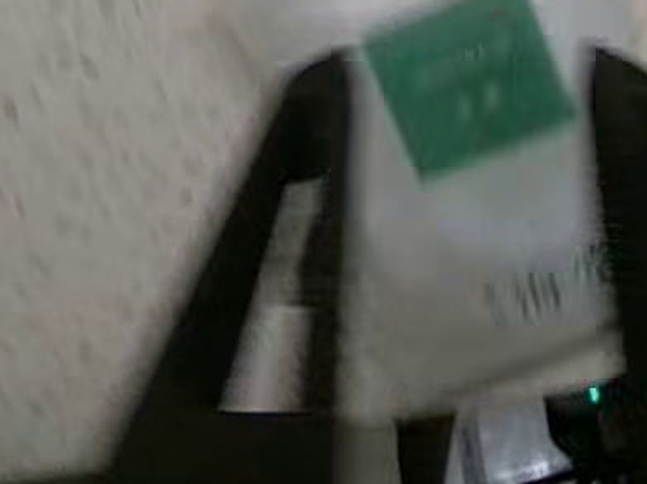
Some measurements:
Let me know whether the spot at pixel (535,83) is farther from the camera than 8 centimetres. yes
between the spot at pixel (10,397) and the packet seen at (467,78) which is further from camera the spot at pixel (10,397)
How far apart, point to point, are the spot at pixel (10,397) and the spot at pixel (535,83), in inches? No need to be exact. 5 inches
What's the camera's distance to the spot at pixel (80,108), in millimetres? 198 millimetres
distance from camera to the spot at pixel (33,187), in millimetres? 204 millimetres
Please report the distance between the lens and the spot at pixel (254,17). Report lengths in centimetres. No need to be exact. 19 centimetres
